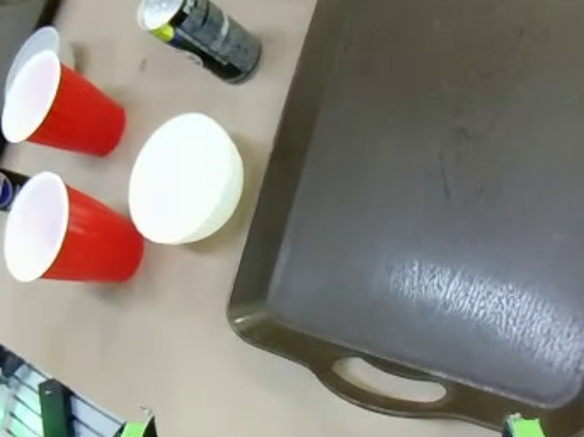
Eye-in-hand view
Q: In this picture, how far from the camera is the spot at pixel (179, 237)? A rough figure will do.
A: Roughly 49 cm.
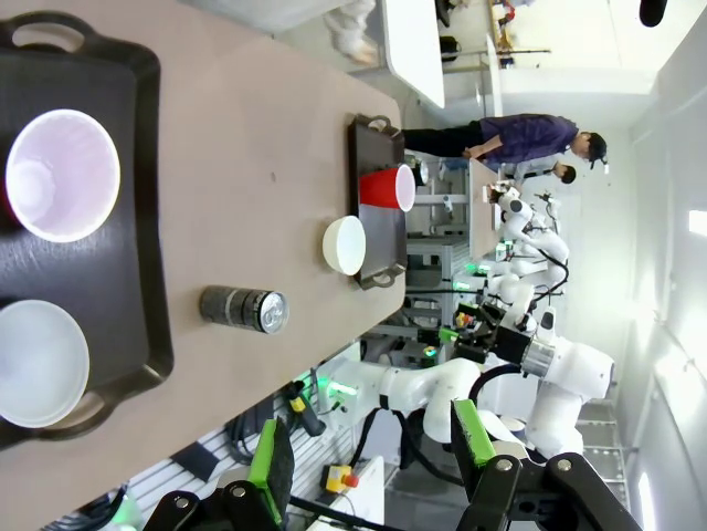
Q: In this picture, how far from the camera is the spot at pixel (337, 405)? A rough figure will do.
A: Roughly 128 cm.
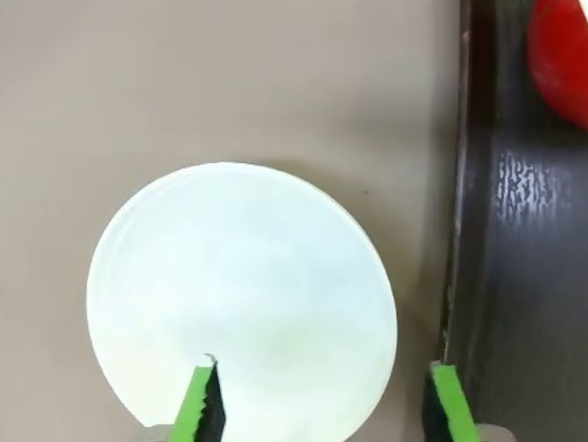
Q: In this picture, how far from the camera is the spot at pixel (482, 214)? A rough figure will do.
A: Roughly 19 cm.
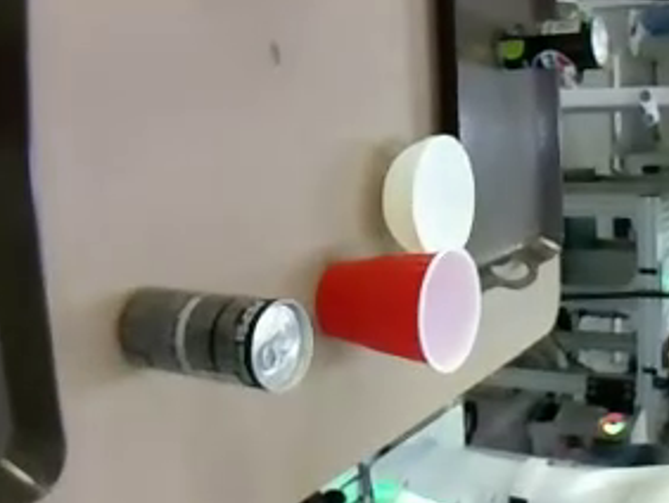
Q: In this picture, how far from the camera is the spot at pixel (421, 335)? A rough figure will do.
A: Roughly 71 cm.
